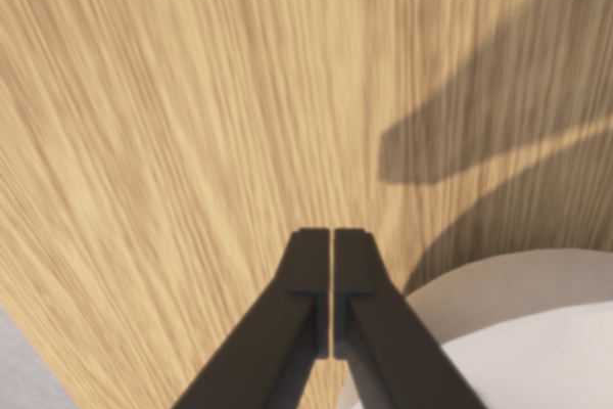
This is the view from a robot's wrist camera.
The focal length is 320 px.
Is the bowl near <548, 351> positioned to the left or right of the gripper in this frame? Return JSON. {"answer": "right"}
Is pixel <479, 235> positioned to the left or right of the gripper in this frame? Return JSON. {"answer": "right"}
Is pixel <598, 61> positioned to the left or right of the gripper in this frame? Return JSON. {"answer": "right"}
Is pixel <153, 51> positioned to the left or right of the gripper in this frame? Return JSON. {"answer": "left"}
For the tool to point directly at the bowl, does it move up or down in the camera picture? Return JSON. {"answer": "down"}
